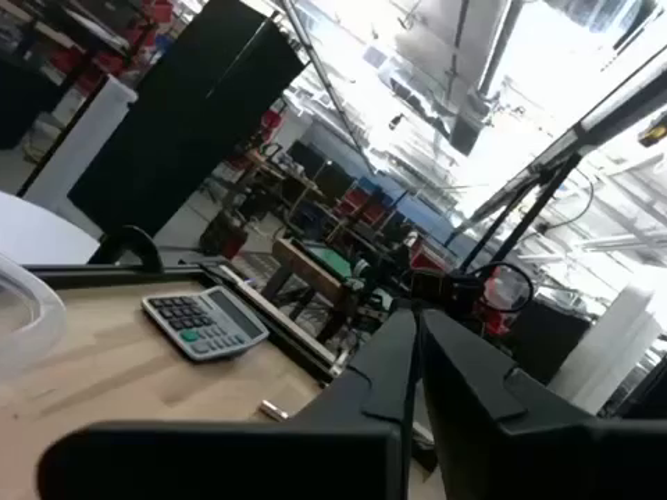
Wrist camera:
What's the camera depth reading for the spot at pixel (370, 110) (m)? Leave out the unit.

5.40

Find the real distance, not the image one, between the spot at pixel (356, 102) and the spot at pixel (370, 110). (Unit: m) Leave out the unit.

0.20

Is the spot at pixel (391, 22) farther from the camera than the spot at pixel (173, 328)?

Yes.

